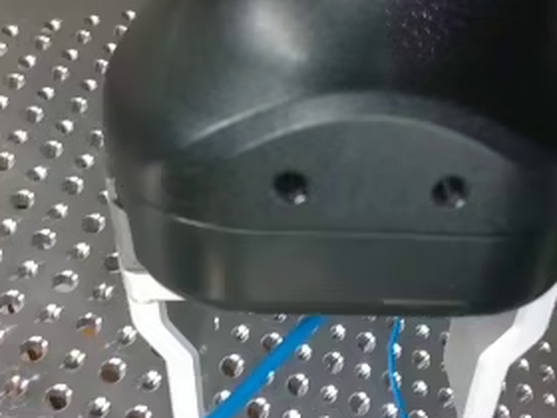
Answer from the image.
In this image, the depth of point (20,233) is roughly 24.4 centimeters.
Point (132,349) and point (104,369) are 1.2 centimeters apart.
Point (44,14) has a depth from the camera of 28.1 centimeters.
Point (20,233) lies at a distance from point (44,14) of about 10.2 centimeters.
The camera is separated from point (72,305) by 23.8 centimeters.
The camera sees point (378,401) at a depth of 25.5 centimeters.
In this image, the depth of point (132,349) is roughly 23.7 centimeters.
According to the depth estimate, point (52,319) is 23.7 centimeters from the camera.
